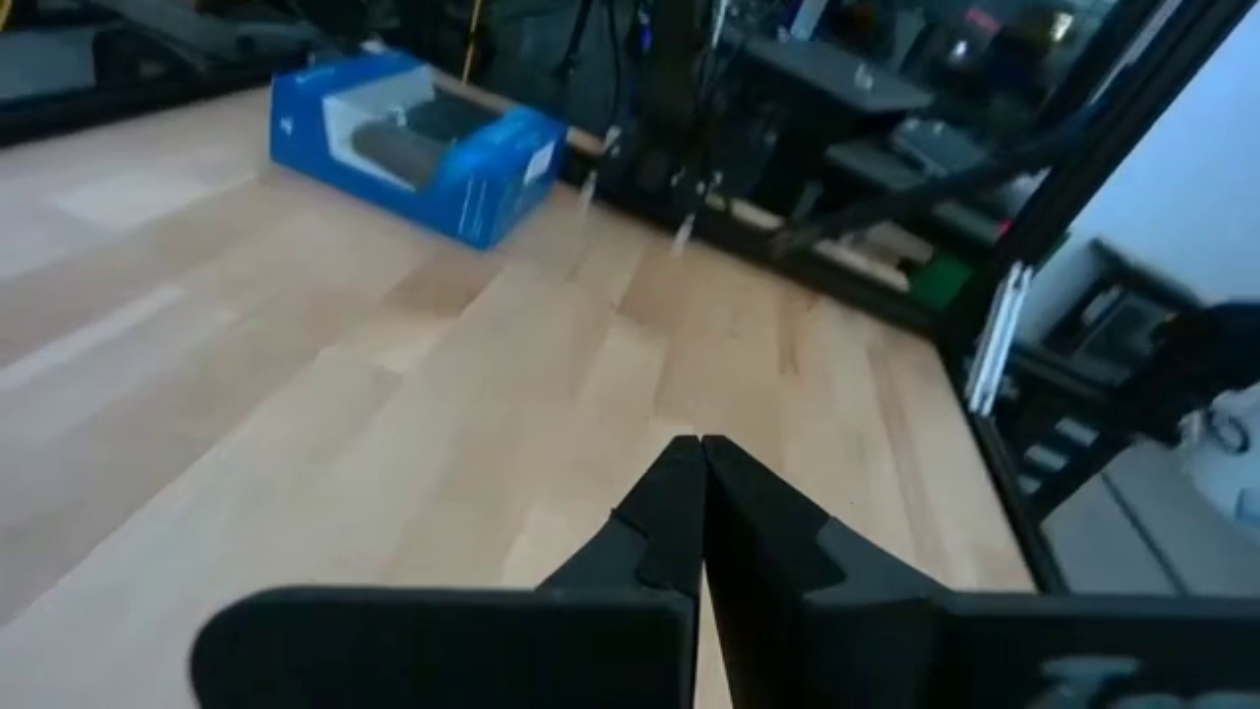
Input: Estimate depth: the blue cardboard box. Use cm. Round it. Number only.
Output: 47
